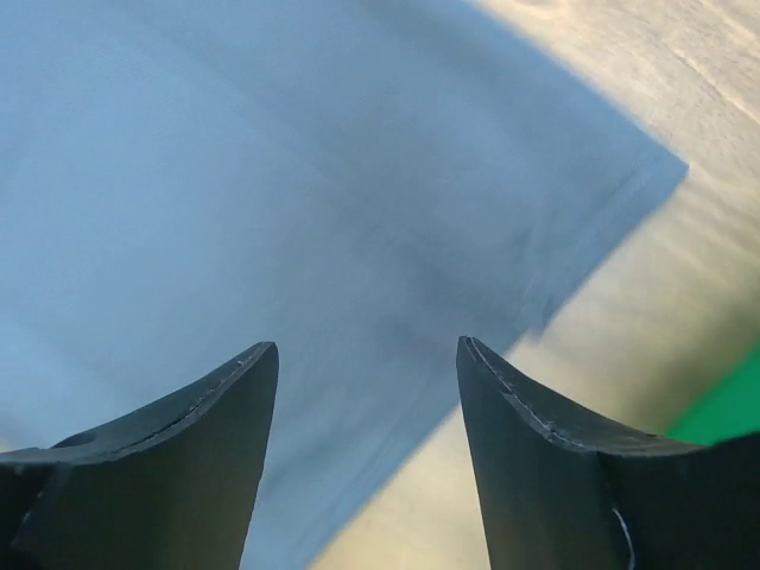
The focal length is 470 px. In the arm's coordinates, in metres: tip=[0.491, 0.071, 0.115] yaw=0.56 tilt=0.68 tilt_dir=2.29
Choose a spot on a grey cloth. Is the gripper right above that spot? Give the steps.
Grey cloth: at (354, 183)
Spot straight below the gripper: (392, 293)
Gap right in the picture: about -0.017 m
Gap up in the picture: about 0.052 m
Picture right, in the arm's axes = (cos(yaw), sin(yaw)) = (cos(0.56), sin(0.56)) = (0.847, 0.531)
Picture up, in the arm's axes = (-sin(yaw), cos(yaw)) = (-0.531, 0.847)
Move = gap right * picture right + gap up * picture up = -0.017 * (0.847, 0.531) + 0.052 * (-0.531, 0.847) = (-0.042, 0.035) m
Goal = tip + move = (0.491, 0.071) + (-0.042, 0.035) = (0.449, 0.106) m
Length of the move = sqrt((-0.042)^2 + 0.035^2) = 0.055 m
Lined up (within 0.02 m)? 0.055 >= 0.02, so no
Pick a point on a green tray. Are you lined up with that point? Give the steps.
Green tray: at (727, 412)
Spot straight below the gripper: (392, 293)
Gap right in the picture: about 0.149 m
Gap up in the picture: about -0.048 m
Picture right, in the arm's axes = (cos(yaw), sin(yaw)) = (cos(0.56), sin(0.56)) = (0.847, 0.531)
Picture up, in the arm's axes = (-sin(yaw), cos(yaw)) = (-0.531, 0.847)
Move = gap right * picture right + gap up * picture up = 0.149 * (0.847, 0.531) + (-0.048) * (-0.531, 0.847) = (0.152, 0.038) m
Goal = tip + move = (0.491, 0.071) + (0.152, 0.038) = (0.643, 0.109) m
Length of the move = sqrt(0.152^2 + 0.038^2) = 0.157 m
Lined up (within 0.02 m)? 0.157 >= 0.02, so no
